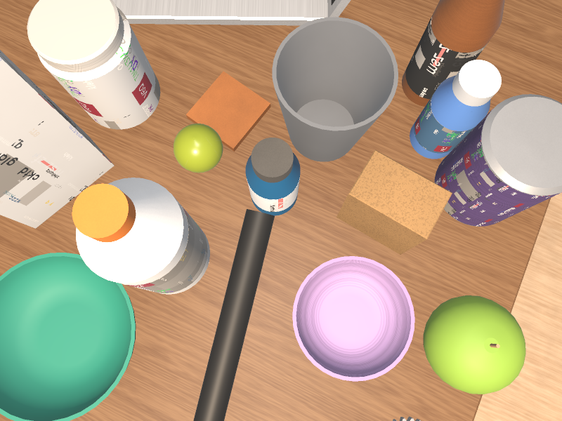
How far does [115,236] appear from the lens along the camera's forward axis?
0.253 meters

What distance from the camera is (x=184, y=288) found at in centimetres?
39.0

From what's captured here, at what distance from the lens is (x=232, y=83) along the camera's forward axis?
17.30 inches

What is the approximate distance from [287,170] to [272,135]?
115 millimetres

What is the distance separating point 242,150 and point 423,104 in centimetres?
17.4

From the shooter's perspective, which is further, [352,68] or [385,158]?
[352,68]

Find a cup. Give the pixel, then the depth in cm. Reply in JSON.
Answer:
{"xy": [332, 84], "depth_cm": 41.7}

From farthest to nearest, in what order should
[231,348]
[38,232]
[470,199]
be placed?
[38,232], [470,199], [231,348]

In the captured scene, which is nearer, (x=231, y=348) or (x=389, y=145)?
(x=231, y=348)

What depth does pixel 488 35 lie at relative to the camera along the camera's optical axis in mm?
338

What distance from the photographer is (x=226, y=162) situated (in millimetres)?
429

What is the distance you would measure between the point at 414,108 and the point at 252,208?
0.590 ft

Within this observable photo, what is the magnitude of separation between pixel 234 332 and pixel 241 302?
0.022 meters

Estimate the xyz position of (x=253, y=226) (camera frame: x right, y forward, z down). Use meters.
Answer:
(-0.020, 0.340, 0.012)

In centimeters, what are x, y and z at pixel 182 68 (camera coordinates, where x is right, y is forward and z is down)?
(-9.5, 45.2, -13.7)

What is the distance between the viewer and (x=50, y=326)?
1.283 feet

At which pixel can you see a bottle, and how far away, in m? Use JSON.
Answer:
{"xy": [455, 109], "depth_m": 0.349}

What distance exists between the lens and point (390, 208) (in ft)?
1.107

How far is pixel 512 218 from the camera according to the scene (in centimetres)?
41.6
